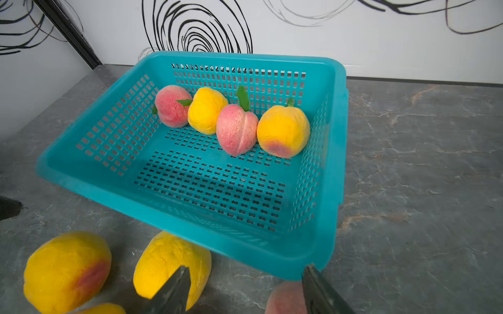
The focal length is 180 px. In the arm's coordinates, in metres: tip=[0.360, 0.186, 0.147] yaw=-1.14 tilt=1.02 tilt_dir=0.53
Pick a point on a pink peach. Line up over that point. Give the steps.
Pink peach: at (283, 298)
Going straight down, the gripper lands at: (262, 262)
Offset right in the picture ≈ 0.013 m
Offset up in the picture ≈ -0.025 m
Picture right, in the arm's axes = (cos(yaw), sin(yaw)) = (cos(-1.14), sin(-1.14)) = (0.418, -0.909)
Picture up, in the arm's axes = (-sin(yaw), cos(yaw)) = (0.909, 0.418)
Move = offset right × picture right + offset up × picture up = 0.013 × (0.418, -0.909) + (-0.025) × (0.909, 0.418) = (-0.017, -0.022) m
Target = tip + move = (0.360, 0.186) + (-0.017, -0.022) = (0.343, 0.164) m
Length of the move = √((-0.017)² + (-0.022)²) = 0.028 m
Lined up to begin with (within 0.02 m)? 0.028 ≥ 0.02, so no
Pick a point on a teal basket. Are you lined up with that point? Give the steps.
Teal basket: at (240, 58)
Going straight down, the gripper lands at: (262, 262)
Offset right in the picture ≈ -0.026 m
Offset up in the picture ≈ 0.269 m
Picture right, in the arm's axes = (cos(yaw), sin(yaw)) = (cos(-1.14), sin(-1.14)) = (0.418, -0.909)
Picture up, in the arm's axes = (-sin(yaw), cos(yaw)) = (0.909, 0.418)
Move = offset right × picture right + offset up × picture up = -0.026 × (0.418, -0.909) + 0.269 × (0.909, 0.418) = (0.234, 0.136) m
Target = tip + move = (0.360, 0.186) + (0.234, 0.136) = (0.594, 0.322) m
Length of the move = √(0.234² + 0.136²) = 0.271 m
Lined up (within 0.02 m)? 0.271 ≥ 0.02, so no
